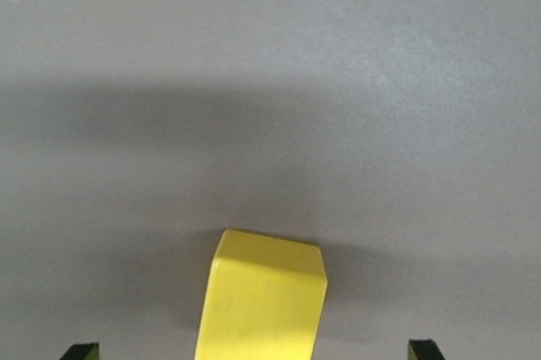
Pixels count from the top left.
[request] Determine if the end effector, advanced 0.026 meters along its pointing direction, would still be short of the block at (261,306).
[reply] Yes
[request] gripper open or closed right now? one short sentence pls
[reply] The gripper is open, with its two fingertips far apart.
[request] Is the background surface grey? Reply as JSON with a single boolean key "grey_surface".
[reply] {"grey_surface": true}
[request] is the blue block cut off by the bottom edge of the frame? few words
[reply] Yes, but it's yellow, not blue.
